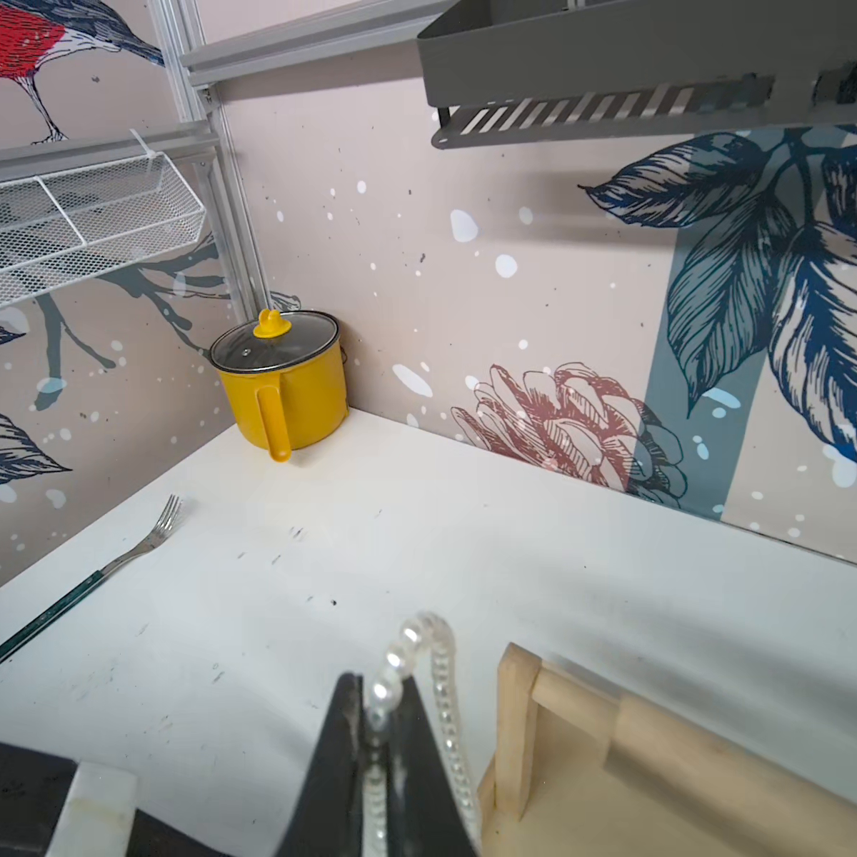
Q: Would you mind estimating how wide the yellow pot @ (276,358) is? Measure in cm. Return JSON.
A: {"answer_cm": 14.7}
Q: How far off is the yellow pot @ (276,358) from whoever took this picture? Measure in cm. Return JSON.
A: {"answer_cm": 57.3}
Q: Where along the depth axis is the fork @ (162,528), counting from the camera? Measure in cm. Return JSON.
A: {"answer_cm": 54.3}
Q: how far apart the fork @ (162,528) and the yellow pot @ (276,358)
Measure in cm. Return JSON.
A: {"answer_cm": 22.2}
